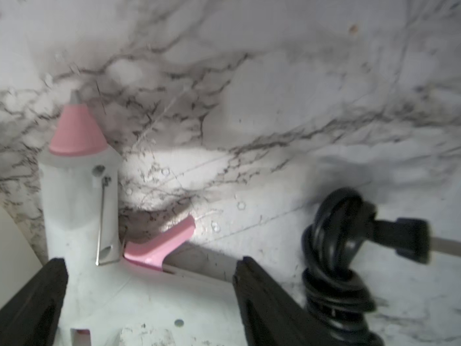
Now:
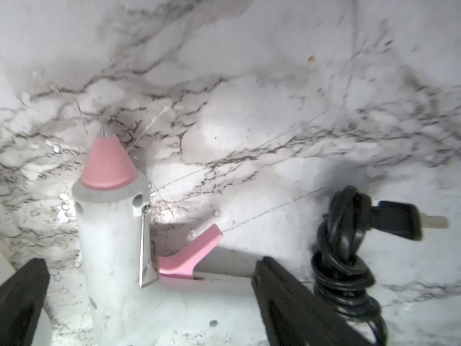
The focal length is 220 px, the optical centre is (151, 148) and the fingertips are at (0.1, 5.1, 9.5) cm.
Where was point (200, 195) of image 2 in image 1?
[223, 184]
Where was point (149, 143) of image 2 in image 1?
[168, 126]
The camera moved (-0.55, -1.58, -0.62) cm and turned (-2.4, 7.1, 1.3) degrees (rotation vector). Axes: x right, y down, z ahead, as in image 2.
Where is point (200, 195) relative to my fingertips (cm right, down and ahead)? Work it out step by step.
Same point in image 1: (223, 184)
Lens distortion: small
Without the rotation = (223, 184) rotated by (2.4, -7.1, -1.3) degrees = (194, 172)
Parallax in y = 172 − 195 = -23 px
Pixels from centre = 172 − 148 = 24 px
Depth = (focal length × move down − pixels from centre × move ahead) ÷ parallax = (220 × (-1.58) − 24 × (-0.62)) ÷ (-23) = (-347.6 − (-14.88)) ÷ (-23) = -332.72 ÷ (-23) = 14.5 cm
Right of the camera ≈ 3.3 cm
Down from the camera ≈ 2.9 cm
Offset = (right, down, depth) − fingertips = (3.3, 2.9, 14.5) − (0.1, 5.1, 9.5) = (3.2, -2.2, 5.0) cm
Between the fingers? no
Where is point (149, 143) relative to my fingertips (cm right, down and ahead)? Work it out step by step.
Same point in image 1: (168, 126)
Lens distortion: small
Without the rotation = (168, 126) rotated by (2.4, -7.1, -1.3) degrees = (140, 117)
Parallax in y = 117 − 143 = -26 px
Pixels from centre = 117 − 148 = -31 px
Depth = (focal length × move down − pixels from centre × move ahead) ÷ parallax = (220 × (-1.58) − (-31) × (-0.62)) ÷ (-26) = (-347.6 − 19.22) ÷ (-26) = -366.82 ÷ (-26) = 14.1 cm
Right of the camera = (x − centre x) × depth ÷ focal length = (149 − 151) × 14.1 ÷ 220 = -0.1 cm
Down from the camera = (y − centre y) × depth ÷ focal length = (143 − 148) × 14.1 ÷ 220 = -0.3 cm
Offset = (right, down, depth) − fingertips = (-0.1, -0.3, 14.1) − (0.1, 5.1, 9.5) = (-0.2, -5.4, 4.6) cm
Between the fingers? no
